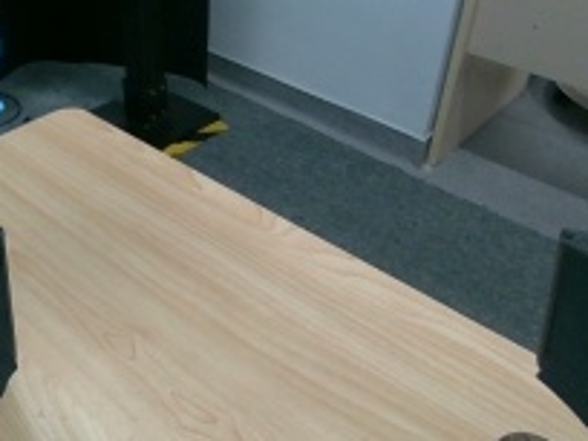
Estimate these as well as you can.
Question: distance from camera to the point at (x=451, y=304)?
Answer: It's roughly 131.2 cm from the lens.

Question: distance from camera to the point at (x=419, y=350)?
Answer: It's roughly 44.5 cm from the lens.

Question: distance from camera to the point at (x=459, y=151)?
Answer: It's roughly 176.1 cm from the lens.

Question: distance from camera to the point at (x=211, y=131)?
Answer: It's roughly 176.7 cm from the lens.

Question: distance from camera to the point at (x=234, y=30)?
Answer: It's roughly 187.5 cm from the lens.

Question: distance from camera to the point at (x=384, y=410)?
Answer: It's roughly 40.4 cm from the lens.

